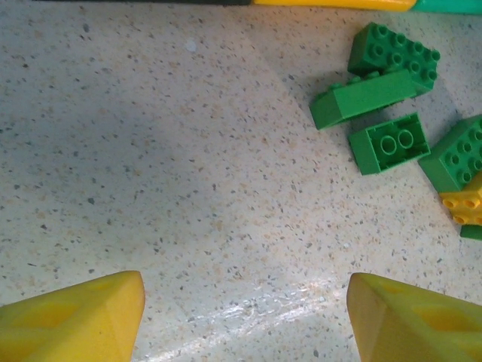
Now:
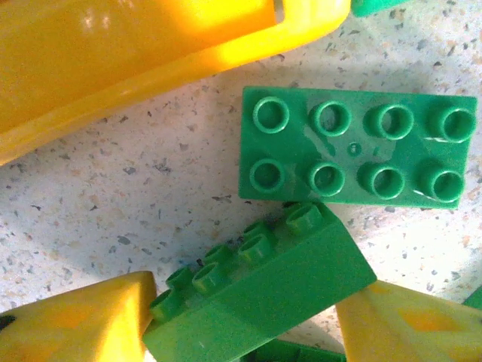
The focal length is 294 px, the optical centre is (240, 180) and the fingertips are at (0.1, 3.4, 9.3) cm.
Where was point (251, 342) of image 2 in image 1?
[379, 102]
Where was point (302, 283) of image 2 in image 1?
[395, 85]
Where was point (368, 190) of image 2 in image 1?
[408, 68]
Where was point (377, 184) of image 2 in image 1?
[412, 66]
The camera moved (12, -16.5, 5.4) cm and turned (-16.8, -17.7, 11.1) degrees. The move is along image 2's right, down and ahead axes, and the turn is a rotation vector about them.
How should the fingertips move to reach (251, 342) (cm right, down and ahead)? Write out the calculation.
Match in image 1: (379, 102)
Lens distortion: small
With the camera's turn undone = (379, 102) rotated by (16.8, 17.7, -11.1) degrees = (517, -88)
Disparity in y = -88 - 342 = -430 px
Pixels from centre = -88 - 180 = -268 px
Depth = (focal length × move down - pixels from centre × move ahead) / disparity = (294 × (-16.5) - (-268) × 5.4) / (-430) = (-4851 - (-1447.2)) / (-430) = -3403.8 / (-430) = 7.9 cm
Right of the camera = (x - centre x) × depth / focal length = (251 - 240) × 7.9 / 294 = 0.3 cm
Down from the camera = (y - centre y) × depth / focal length = (342 - 180) × 7.9 / 294 = 4.4 cm
From the fingertips = (right, down, depth) - fingertips = (0.3, 4.4, 7.9) - (0.1, 3.4, 9.3) = (0.2, 1.0, -1.4) cm
Between the fingers? yes
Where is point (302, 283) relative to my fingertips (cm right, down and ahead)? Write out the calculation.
Match in image 1: (395, 85)
Lens distortion: small
With the camera's turn undone = (395, 85) rotated by (16.8, 17.7, -11.1) degrees = (548, -129)
Disparity in y = -129 - 283 = -412 px
Pixels from centre = -129 - 180 = -309 px
Depth = (focal length × move down - pixels from centre × move ahead) / disparity = (294 × (-16.5) - (-309) × 5.4) / (-412) = (-4851 - (-1668.6)) / (-412) = -3182.4 / (-412) = 7.7 cm
Right of the camera = (x - centre x) × depth / focal length = (302 - 240) × 7.7 / 294 = 1.6 cm
Down from the camera = (y - centre y) × depth / focal length = (283 - 180) × 7.7 / 294 = 2.7 cm
From the fingertips = (right, down, depth) - fingertips = (1.6, 2.7, 7.7) - (0.1, 3.4, 9.3) = (1.5, -0.7, -1.6) cm
Between the fingers? maybe
